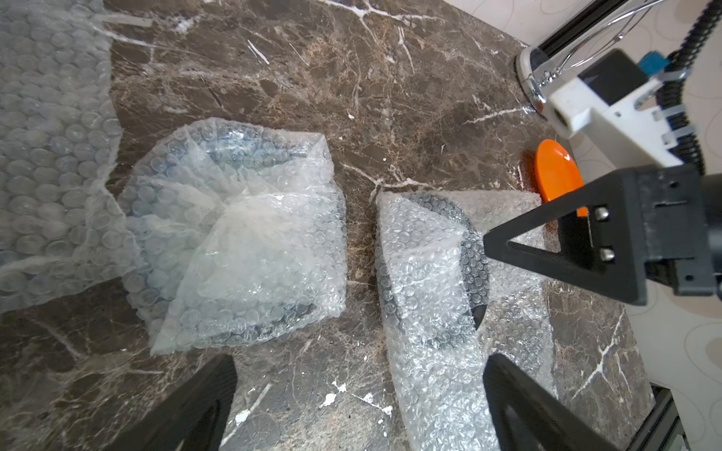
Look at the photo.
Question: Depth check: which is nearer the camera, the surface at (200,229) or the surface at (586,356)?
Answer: Looking at the surface at (200,229) and the surface at (586,356), what sits nearer the lens is the surface at (200,229).

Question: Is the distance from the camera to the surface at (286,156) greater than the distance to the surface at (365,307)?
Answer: No.

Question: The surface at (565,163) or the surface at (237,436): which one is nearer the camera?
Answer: Looking at the surface at (565,163) and the surface at (237,436), the camera sits closer to the surface at (237,436).

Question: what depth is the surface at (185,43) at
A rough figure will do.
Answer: The depth of the surface at (185,43) is 8 inches.

